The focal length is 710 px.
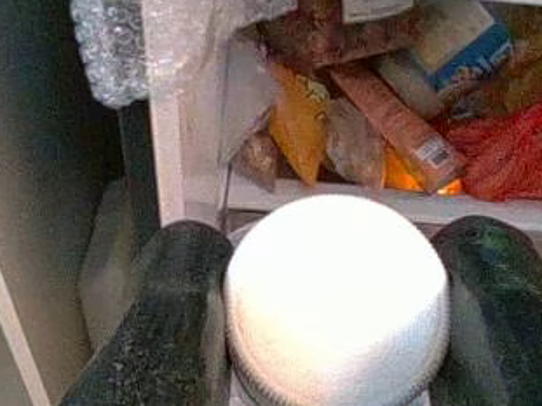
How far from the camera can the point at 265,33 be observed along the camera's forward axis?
61.3 centimetres

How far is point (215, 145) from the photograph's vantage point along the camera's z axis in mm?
560

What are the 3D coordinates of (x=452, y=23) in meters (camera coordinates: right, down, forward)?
(0.159, -0.157, 0.626)

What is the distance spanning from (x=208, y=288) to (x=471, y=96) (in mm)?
614

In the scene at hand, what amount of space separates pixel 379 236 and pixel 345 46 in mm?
548

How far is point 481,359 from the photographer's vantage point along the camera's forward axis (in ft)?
0.24

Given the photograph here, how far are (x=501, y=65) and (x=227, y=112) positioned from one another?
0.25 m

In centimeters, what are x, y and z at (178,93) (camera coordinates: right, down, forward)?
(-5.3, -6.3, 41.3)

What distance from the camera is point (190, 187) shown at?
1.641 feet

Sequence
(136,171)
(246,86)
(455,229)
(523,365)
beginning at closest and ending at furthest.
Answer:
(523,365), (455,229), (136,171), (246,86)

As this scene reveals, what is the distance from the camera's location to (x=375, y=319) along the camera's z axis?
8.3 centimetres

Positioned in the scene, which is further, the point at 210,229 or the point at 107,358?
the point at 210,229

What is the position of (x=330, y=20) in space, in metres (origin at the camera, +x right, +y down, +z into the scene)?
(0.050, -0.152, 0.597)

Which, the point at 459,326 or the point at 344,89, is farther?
the point at 344,89

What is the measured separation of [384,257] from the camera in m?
0.09

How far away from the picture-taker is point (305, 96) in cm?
63.3

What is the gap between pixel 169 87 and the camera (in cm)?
40.5

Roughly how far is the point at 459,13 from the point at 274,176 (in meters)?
0.22

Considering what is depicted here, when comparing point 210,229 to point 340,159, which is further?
point 340,159

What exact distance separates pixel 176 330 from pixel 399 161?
0.59 metres

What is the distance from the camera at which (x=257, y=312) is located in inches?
3.31

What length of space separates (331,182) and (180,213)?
0.21m

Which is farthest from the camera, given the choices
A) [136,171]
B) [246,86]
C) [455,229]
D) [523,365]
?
[246,86]
